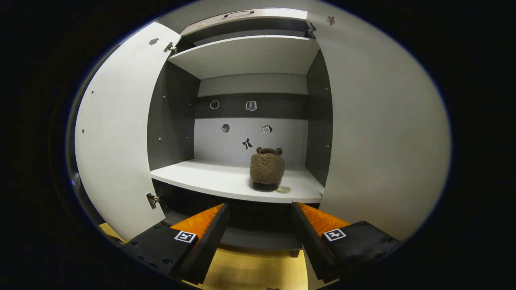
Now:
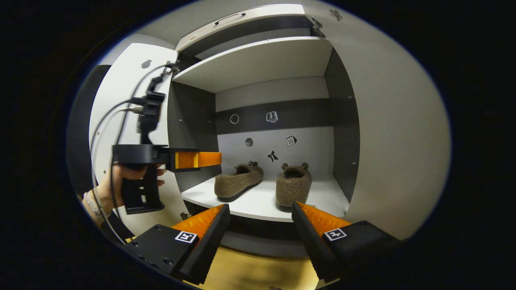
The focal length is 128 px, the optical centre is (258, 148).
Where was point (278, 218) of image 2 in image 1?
[251, 196]
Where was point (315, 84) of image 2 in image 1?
[296, 81]
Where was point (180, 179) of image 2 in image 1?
[151, 157]
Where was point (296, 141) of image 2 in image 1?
[271, 130]
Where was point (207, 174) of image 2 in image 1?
[179, 156]
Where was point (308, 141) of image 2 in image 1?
[283, 131]
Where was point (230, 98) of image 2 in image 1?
[214, 85]
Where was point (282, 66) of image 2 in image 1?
[270, 60]
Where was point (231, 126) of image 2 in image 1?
[210, 111]
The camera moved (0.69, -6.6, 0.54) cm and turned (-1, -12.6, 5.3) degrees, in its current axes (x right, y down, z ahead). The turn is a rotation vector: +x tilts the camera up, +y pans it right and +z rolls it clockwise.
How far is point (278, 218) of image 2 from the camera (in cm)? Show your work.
Match in image 1: (251, 196)
Lens distortion: too large to triangulate
Depth by eye ≈ 23.6 cm
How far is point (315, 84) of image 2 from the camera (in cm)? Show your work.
Match in image 1: (296, 81)
Lens distortion: too large to triangulate
Depth by eye ≈ 40.0 cm
